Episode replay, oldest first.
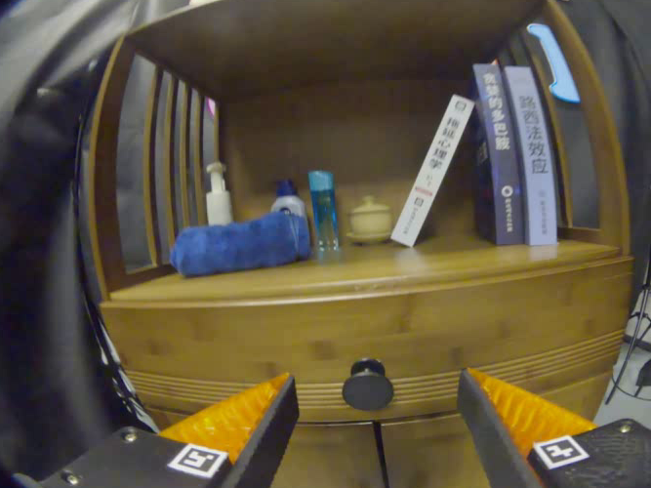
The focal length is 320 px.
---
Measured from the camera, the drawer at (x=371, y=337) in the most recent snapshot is 0.248 metres away.
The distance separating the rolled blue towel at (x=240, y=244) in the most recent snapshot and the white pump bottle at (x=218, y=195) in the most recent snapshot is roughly 0.204 metres.
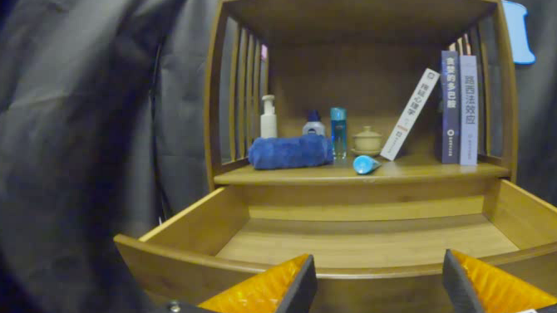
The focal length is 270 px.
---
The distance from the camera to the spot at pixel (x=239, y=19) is 0.531 metres.
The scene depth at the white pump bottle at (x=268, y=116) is 0.710 metres.
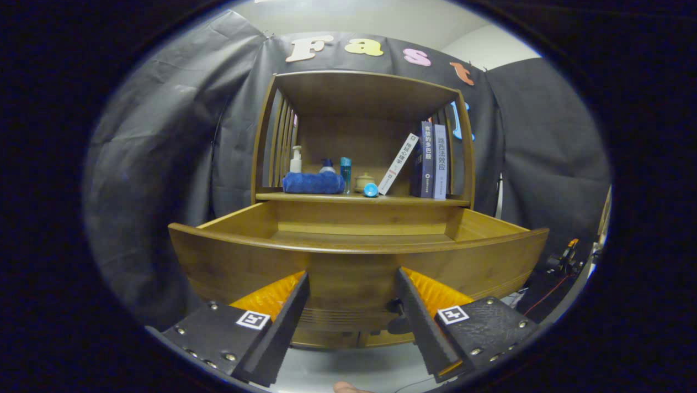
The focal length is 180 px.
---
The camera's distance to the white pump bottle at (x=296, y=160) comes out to 0.628 metres.
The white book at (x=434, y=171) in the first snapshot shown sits 0.402 metres from the camera.
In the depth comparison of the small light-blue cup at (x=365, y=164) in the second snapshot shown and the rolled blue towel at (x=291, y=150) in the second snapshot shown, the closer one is the small light-blue cup.
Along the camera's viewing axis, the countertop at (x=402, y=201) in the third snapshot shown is 0.399 metres out.
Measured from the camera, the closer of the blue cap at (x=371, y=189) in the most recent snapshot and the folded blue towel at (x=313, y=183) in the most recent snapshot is the blue cap.
